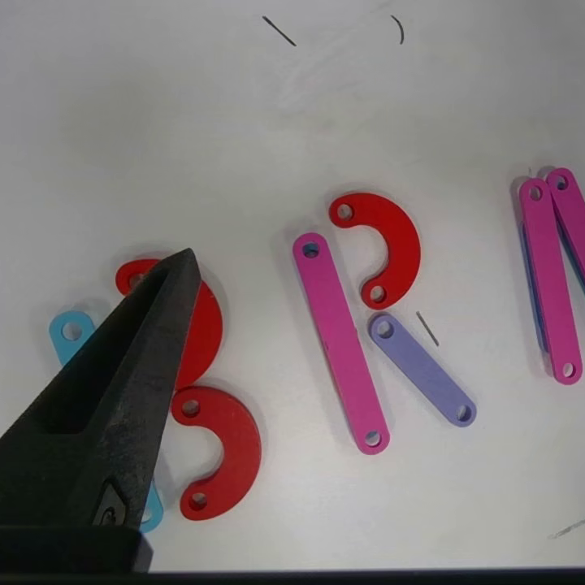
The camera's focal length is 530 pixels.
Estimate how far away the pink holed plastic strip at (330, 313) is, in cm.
30.4
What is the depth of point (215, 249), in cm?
28.7
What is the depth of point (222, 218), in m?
0.288
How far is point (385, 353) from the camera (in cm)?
30.8
